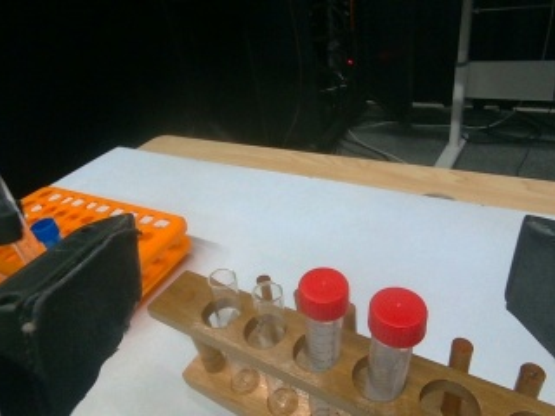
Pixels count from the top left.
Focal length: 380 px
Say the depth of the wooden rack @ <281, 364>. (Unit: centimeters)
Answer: Approx. 17.7 centimeters.
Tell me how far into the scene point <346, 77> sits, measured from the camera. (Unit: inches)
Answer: Approx. 79.2 inches.
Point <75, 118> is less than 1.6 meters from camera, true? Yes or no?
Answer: Yes.
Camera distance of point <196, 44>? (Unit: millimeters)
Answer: Approx. 1622 millimeters.
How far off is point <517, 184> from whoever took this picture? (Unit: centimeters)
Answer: Approx. 43.2 centimeters.
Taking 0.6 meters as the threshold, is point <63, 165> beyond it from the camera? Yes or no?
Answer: Yes.
